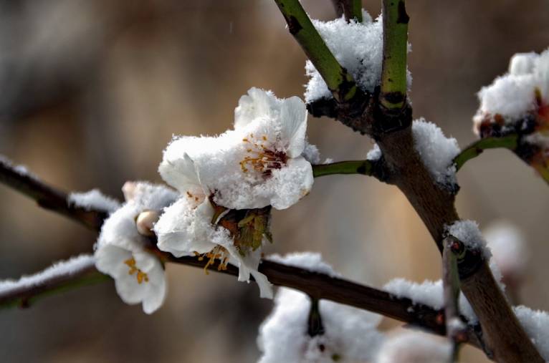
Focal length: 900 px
Query: For my lab report, what is the width of the small white flower at (250, 155), in cm? Reply in plain English.
Result: Somewhere near 3.4 centimeters.
Query: how far away is the flower center at (261, 156) from the small white flower at (250, 155)
[cm] Reply in plain English.
Result: Best guess: 0.3 centimeters.
Query: Checking: how far is the small white flower at (250, 155) from my camera right now, in cm? Reply in plain English.
Result: I'd say 21.1 centimeters.
Query: Range to the flower petal at (185, 228), in cm? Reply in plain English.
Result: Approximately 20.4 centimeters.
Query: Looking at the flower center at (261, 156), how wide is it, in cm? Reply in plain English.
Result: I'd put it at 1.1 centimeters.
Query: Guess how far the green twig at (484, 146) is from the lens. [cm] Reply in plain English.
Result: The depth is 21.6 centimeters.
Query: Can you estimate how wide the flower petal at (185, 228) actually is, in cm? Reply in plain English.
Result: The flower petal at (185, 228): about 1.5 centimeters.
